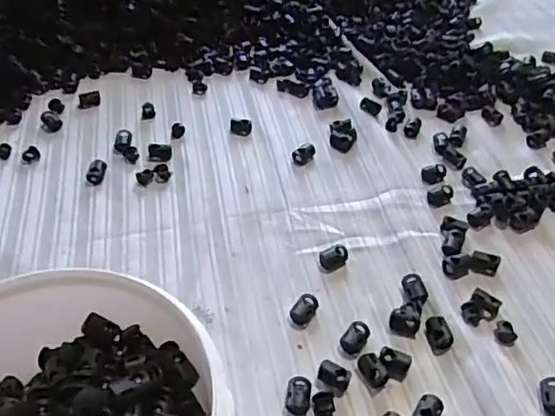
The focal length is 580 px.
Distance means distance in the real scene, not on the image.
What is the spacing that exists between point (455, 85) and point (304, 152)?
185mm

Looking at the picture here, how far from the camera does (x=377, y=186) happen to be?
477 mm

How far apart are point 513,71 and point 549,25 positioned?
0.538 feet

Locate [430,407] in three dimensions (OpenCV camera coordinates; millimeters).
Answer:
(89, 116, 338)

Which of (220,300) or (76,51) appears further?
(76,51)

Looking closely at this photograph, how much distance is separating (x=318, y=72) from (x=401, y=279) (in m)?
0.26

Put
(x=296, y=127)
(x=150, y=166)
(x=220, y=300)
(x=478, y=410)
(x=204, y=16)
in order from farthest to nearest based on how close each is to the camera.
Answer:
(x=204, y=16)
(x=296, y=127)
(x=150, y=166)
(x=220, y=300)
(x=478, y=410)

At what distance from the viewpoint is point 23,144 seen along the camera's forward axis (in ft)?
1.65

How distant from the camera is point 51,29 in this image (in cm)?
58.3

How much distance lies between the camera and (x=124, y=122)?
0.53 metres

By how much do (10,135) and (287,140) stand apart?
24.4 cm

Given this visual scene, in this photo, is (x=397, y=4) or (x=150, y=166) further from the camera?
(x=397, y=4)

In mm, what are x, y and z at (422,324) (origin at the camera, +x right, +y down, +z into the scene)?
(96, 77, 385)

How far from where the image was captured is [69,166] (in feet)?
1.60

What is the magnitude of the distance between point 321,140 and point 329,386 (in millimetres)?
241

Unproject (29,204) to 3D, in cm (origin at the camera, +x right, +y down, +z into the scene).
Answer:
(-19.4, -0.3, 45.4)

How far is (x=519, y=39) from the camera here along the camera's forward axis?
0.67 m

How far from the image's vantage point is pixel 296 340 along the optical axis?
374 millimetres

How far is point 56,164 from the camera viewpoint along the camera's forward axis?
48.8 cm

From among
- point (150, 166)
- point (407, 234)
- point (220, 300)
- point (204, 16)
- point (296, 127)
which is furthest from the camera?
point (204, 16)

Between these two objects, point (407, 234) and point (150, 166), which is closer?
point (407, 234)

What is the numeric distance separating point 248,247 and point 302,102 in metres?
0.20

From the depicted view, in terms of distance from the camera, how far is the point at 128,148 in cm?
49.8
